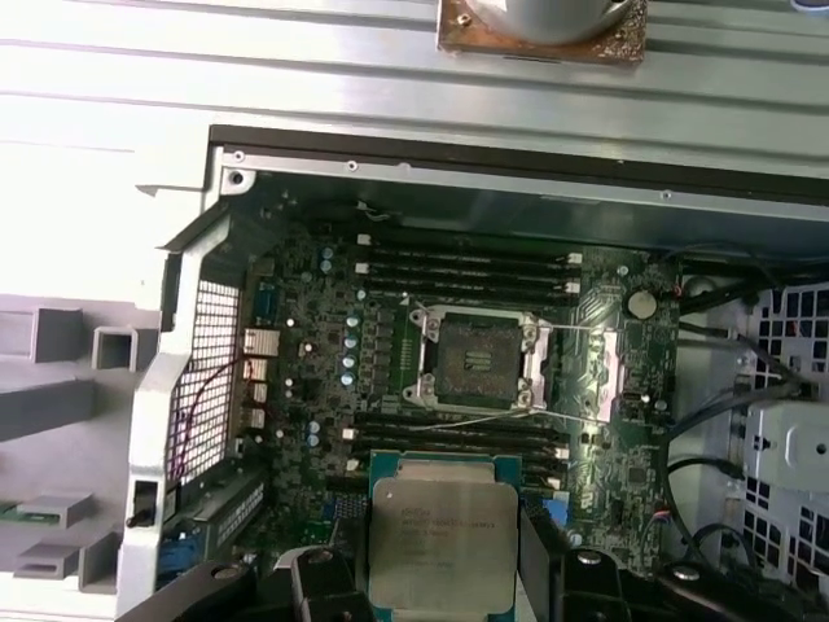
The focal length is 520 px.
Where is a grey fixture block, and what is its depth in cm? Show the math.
Position in the image: (47, 560)
Endpoints: (45, 578), (47, 543)
Apparent size = sqrt((47 - 45)^2 + (578 - 543)^2) = 35 px
Real size: about 2.4 cm
Depth = focal length * real size / apparent size = 520 * 2.4 / 35 = 35.7 cm
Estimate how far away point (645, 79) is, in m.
0.398
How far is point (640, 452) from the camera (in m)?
0.368
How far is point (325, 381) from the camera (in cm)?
37.0
